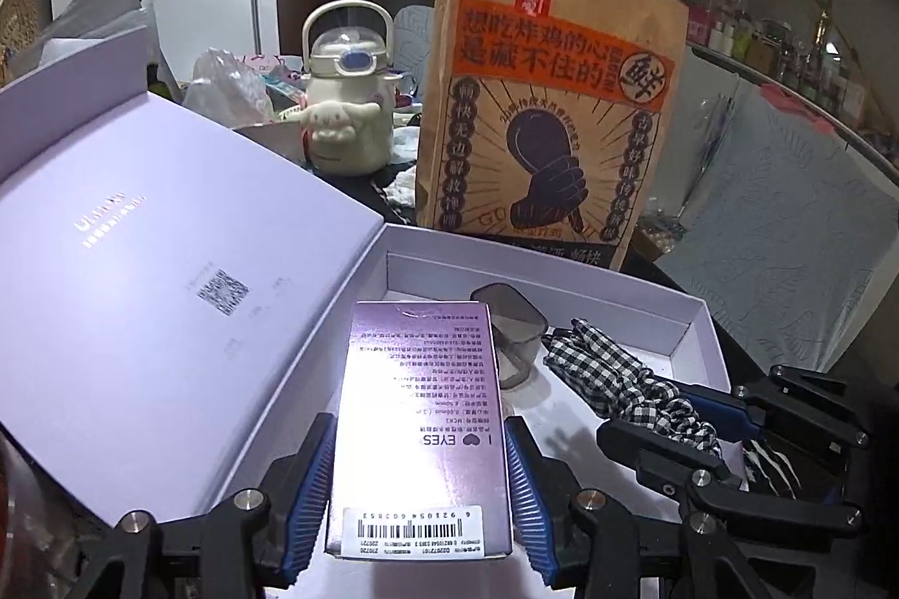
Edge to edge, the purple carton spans 4.8 cm.
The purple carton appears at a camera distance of 10.1 cm.
